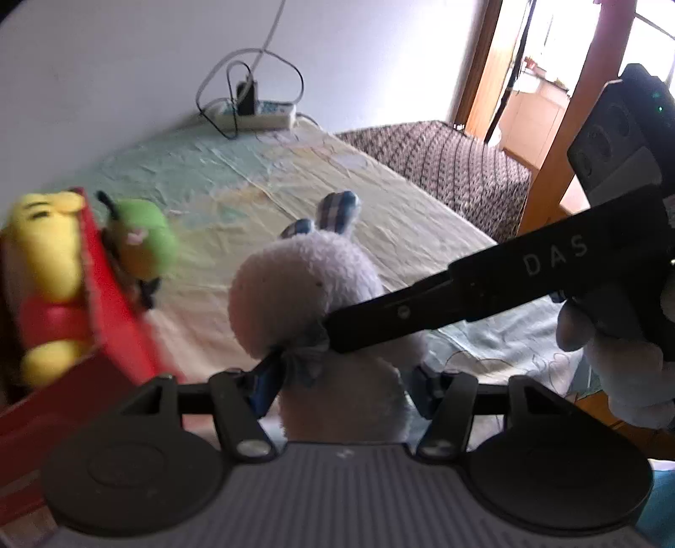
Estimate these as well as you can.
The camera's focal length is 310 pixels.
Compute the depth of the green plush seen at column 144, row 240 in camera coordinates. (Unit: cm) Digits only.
22.4
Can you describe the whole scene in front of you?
My gripper is around a pale plush toy with checked ears, above a surface covered by a light patterned cloth. On the left there is a red box with a yellow toy in it and a green toy beside it. A power strip with cables sits by the wall at the back, and a doorway is at the upper right.
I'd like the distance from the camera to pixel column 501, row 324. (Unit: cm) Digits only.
31.6
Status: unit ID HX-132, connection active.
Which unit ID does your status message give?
HX-132
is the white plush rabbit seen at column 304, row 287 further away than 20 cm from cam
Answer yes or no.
No.
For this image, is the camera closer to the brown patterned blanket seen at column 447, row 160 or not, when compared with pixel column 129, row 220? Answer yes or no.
No.
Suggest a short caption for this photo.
Gripper holding a soft toy
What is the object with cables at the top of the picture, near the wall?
It is a white power strip with a black plug in it.
